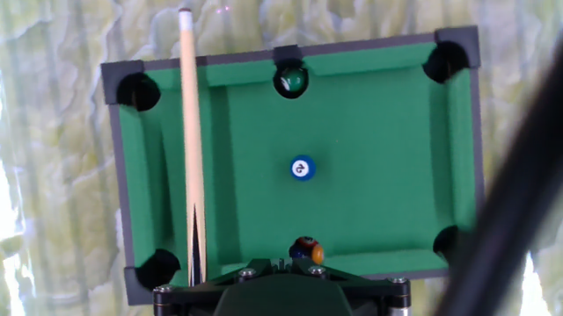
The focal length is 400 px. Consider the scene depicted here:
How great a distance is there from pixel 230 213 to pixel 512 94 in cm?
32.4

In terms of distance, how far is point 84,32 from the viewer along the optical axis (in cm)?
42.8

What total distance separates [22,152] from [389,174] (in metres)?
0.399

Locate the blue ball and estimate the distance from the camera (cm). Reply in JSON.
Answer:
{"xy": [302, 168], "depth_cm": 36.4}

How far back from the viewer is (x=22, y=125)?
44.1cm

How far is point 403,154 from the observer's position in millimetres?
380

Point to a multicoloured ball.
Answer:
[306,251]

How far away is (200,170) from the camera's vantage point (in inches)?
13.81

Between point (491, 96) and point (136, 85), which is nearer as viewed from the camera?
point (136, 85)

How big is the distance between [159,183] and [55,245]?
0.180 m

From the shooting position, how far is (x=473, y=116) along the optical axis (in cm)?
35.4

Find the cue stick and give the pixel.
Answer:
[191,150]

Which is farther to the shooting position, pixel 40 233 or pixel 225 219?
pixel 40 233

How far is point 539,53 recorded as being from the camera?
422 millimetres

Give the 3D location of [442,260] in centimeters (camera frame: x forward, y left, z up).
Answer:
(37.6, -14.8, -9.1)

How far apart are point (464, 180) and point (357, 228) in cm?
10.8

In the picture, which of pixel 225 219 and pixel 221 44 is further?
pixel 221 44

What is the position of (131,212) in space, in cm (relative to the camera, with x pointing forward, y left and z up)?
(36.5, 14.0, -4.5)

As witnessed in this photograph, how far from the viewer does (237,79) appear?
36.4cm

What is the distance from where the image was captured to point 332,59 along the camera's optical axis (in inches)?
13.93

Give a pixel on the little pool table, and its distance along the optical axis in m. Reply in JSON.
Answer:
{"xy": [386, 114], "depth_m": 0.377}
